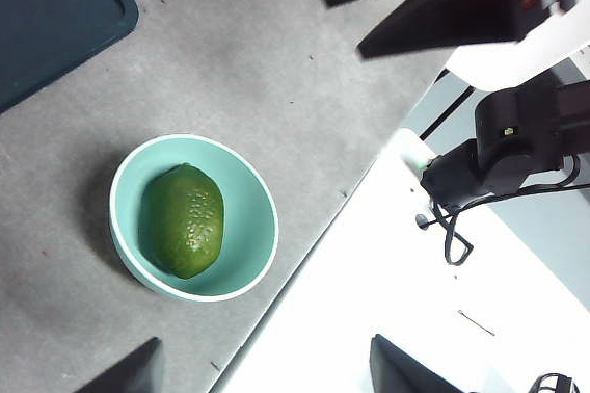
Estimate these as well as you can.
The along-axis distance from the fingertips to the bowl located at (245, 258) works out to 21 centimetres.
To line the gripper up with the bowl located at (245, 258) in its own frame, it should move 2 centimetres left and 7 centimetres down.
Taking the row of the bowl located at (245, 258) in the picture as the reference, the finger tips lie below it.
